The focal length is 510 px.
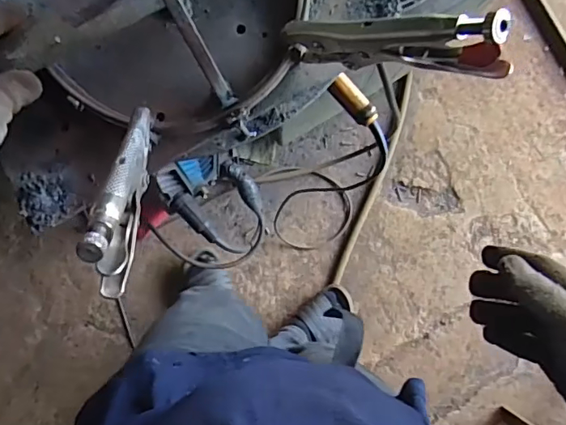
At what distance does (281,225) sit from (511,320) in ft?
2.755

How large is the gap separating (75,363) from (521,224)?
113.9cm

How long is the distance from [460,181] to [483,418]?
580 mm

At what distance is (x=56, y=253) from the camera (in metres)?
1.227

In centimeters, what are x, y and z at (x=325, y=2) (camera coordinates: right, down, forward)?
(3.5, -17.3, 41.9)

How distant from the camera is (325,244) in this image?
1.253m

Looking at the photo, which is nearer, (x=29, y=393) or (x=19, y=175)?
(x=19, y=175)

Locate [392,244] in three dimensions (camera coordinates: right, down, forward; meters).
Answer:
(0.270, 0.078, 1.246)

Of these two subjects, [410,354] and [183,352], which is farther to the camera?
[410,354]

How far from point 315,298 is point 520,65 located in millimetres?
784

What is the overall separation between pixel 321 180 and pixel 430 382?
55.8 centimetres

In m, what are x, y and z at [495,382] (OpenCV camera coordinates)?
(0.516, 0.413, 1.224)

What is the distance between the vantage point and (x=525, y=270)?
369 millimetres

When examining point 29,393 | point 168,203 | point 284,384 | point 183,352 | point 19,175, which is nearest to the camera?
point 284,384

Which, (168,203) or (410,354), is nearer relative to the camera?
(168,203)

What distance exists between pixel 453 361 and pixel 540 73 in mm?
755

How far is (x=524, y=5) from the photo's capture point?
1264 millimetres

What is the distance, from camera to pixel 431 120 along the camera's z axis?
4.157 ft

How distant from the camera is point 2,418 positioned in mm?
1216

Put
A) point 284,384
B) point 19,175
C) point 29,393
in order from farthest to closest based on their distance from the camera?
1. point 29,393
2. point 19,175
3. point 284,384

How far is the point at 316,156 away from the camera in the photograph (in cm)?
126.7

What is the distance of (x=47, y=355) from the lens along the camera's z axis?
4.009ft

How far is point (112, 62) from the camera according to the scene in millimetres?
425
